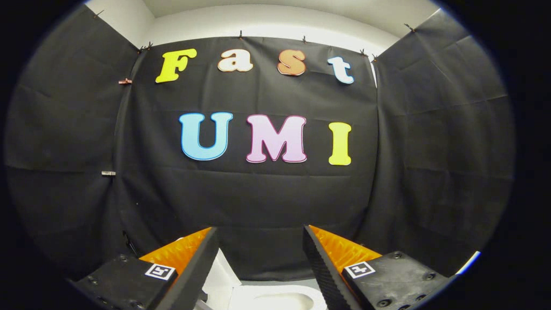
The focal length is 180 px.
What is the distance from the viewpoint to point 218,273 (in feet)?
1.830

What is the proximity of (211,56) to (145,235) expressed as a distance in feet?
4.855

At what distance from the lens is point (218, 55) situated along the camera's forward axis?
3.256 ft

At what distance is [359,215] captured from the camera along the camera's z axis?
44.08 inches

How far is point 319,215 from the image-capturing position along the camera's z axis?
3.422ft

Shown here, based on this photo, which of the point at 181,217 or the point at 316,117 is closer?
the point at 181,217

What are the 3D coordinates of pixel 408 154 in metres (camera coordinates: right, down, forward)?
(0.861, -0.007, 0.904)

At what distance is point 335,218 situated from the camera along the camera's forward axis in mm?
1072

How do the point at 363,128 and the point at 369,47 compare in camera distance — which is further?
the point at 369,47

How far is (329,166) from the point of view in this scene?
1.071 metres

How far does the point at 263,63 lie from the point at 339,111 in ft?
2.057

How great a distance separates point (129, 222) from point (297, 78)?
1599 mm

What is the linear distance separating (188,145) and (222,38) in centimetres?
96.1

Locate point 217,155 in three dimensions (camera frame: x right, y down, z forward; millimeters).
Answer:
(-321, 2, 941)

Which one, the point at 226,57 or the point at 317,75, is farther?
the point at 317,75

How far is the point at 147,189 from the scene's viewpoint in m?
0.845

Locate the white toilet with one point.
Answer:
[271,308]

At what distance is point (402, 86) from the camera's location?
0.910 metres
